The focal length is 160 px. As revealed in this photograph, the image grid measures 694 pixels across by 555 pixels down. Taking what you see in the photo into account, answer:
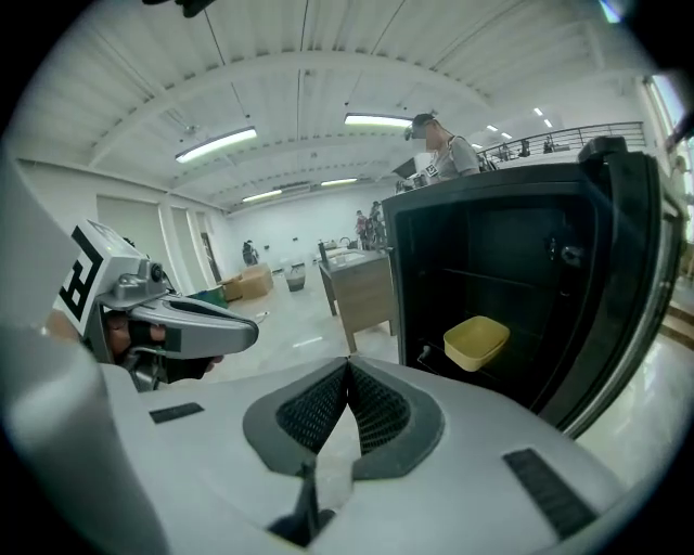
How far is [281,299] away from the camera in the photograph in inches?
118.64

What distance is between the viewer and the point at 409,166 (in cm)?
439.5

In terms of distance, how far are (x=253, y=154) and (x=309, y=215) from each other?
3.25 metres

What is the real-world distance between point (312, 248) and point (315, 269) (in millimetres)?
1205

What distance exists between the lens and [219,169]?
7.489 feet

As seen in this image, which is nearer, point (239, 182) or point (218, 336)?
point (218, 336)

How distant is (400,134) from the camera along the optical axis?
2.97 m

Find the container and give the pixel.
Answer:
(477, 341)

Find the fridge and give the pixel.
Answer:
(510,233)

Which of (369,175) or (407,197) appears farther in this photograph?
(369,175)

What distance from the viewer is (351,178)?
5.24 m

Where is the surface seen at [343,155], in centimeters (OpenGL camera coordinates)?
(-11.6, 320.1, -370.3)

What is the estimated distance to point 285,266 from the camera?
574.6 centimetres

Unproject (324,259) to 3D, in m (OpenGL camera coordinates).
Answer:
(-0.207, 0.169, -1.472)

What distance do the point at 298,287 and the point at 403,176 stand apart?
16.188ft

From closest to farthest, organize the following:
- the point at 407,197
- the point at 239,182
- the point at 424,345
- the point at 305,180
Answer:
1. the point at 407,197
2. the point at 424,345
3. the point at 239,182
4. the point at 305,180

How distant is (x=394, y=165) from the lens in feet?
15.29

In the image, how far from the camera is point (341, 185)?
5.58m

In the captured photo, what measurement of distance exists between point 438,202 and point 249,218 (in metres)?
6.53
